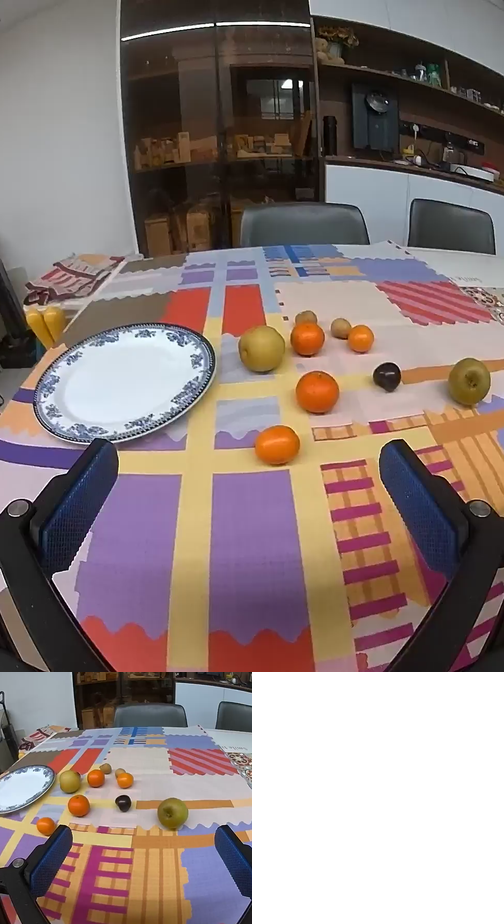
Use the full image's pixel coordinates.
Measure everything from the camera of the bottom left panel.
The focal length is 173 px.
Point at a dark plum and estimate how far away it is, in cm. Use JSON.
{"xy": [123, 803], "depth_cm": 29.6}
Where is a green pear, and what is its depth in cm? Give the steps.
Location: (172, 813)
Edge pixels: (158, 806), (186, 820)
Span in the image = sqrt((186 - 158)^2 + (820 - 806)^2) = 31 px
Actual span: about 4.8 cm
Depth = focal length * actual span / span in the image = 173 * 4.8 / 31 = 26.8 cm
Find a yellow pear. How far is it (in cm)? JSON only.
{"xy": [70, 780], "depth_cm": 33.2}
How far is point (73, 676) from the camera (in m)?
1.177
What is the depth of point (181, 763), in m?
0.463
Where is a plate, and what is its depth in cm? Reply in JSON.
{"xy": [19, 789], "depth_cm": 35.4}
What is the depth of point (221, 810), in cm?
29.9
